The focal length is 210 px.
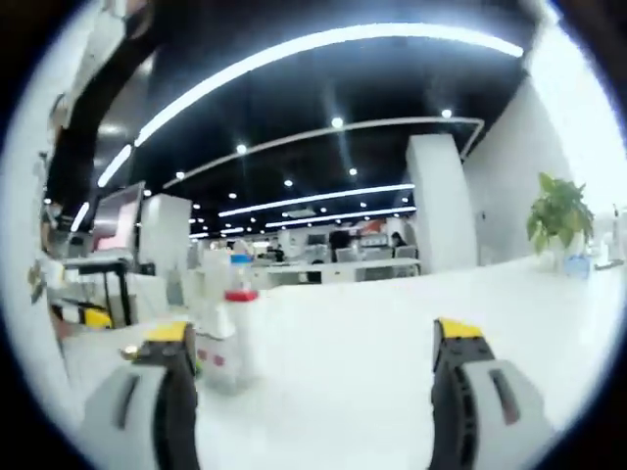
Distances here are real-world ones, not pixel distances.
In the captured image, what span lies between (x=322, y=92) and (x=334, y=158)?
4.995 feet

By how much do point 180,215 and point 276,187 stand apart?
7.697ft

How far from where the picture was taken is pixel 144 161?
9.332 ft

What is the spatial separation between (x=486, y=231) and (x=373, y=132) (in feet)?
7.689

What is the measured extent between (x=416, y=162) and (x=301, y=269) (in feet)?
7.212

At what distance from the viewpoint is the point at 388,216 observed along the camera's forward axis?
186.29 inches

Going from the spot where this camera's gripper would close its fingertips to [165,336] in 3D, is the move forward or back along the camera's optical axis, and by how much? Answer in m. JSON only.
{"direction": "back", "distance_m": 0.065}

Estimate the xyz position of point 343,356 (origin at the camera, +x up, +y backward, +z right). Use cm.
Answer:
(-20.3, -29.0, 4.8)

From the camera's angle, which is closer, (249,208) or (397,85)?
(397,85)

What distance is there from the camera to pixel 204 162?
129.34 inches

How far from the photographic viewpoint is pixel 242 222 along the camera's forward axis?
528.9 centimetres

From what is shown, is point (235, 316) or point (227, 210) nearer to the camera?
point (235, 316)

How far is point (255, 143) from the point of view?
296.4 centimetres

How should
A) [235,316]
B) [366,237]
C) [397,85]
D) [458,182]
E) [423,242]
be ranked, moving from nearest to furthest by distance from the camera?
[235,316] → [397,85] → [458,182] → [423,242] → [366,237]

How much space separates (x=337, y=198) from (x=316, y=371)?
478.7cm

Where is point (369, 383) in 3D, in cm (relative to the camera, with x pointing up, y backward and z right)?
(-19.3, -20.4, 7.2)

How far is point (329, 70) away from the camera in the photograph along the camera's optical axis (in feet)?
5.561

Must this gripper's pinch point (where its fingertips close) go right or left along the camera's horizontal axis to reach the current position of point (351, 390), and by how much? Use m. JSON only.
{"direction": "right", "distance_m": 0.035}

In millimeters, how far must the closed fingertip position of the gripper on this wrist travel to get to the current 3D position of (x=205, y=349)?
169

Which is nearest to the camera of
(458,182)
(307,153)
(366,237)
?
(458,182)

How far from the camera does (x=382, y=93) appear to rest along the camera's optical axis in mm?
1960

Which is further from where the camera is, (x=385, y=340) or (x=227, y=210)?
(x=227, y=210)

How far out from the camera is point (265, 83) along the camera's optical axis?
1857mm

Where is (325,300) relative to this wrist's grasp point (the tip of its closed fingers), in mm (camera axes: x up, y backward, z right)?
(-199, -622, 34)

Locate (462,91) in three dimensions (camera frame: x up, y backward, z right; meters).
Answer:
(1.775, -1.573, 1.865)

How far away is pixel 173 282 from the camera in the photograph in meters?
3.092

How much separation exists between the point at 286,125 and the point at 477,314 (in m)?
2.957
